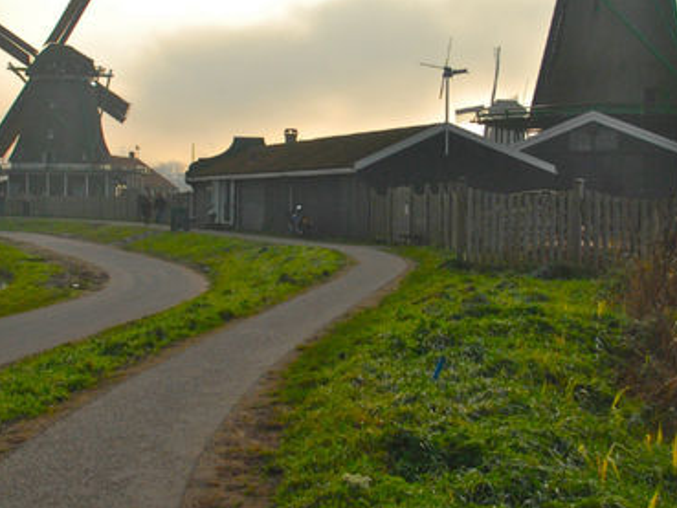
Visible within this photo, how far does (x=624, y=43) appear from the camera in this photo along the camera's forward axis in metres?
39.0

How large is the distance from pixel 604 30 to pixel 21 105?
49.6 m

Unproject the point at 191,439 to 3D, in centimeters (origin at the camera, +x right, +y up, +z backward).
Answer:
(-150, -188, -900)

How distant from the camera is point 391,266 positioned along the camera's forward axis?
24732 millimetres

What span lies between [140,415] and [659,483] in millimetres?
5826

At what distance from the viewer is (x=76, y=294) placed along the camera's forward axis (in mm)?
25015

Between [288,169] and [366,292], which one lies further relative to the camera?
[288,169]

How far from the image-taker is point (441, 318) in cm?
1328

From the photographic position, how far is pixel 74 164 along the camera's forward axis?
238 feet

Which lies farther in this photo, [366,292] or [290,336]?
[366,292]

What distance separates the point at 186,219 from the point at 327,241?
48.6 feet

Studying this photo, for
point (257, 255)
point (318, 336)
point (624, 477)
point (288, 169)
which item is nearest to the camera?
point (624, 477)

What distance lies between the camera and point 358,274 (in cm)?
2320

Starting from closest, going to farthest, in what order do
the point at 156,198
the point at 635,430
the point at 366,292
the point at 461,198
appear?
the point at 635,430, the point at 366,292, the point at 461,198, the point at 156,198

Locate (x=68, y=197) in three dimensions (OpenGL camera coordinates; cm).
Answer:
(-2245, 478, -7257)

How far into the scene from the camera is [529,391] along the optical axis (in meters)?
8.93

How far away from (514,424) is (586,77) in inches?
1369

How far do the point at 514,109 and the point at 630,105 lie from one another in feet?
20.3

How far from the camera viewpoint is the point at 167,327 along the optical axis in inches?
630

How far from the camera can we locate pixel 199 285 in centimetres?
2692

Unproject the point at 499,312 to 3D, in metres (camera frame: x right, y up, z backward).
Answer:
(2.40, -0.86, -13.19)

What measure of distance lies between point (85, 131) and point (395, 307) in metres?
61.5

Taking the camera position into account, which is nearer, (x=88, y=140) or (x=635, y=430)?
(x=635, y=430)
